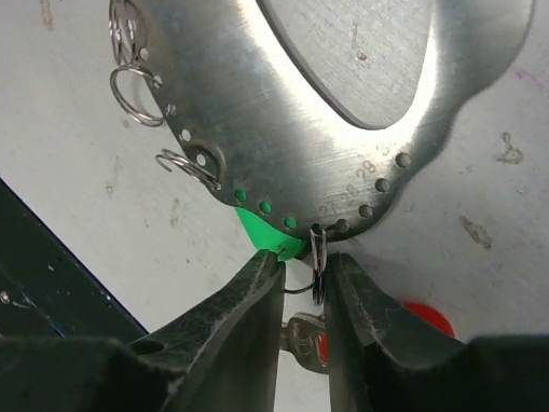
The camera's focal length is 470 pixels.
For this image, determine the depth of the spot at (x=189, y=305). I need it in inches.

8.2in

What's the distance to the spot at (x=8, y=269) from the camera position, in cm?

29.3cm

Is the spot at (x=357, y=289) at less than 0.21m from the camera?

yes

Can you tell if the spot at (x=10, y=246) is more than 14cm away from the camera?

yes

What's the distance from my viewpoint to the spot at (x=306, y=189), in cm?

14.3cm

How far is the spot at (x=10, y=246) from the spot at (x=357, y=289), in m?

0.245m

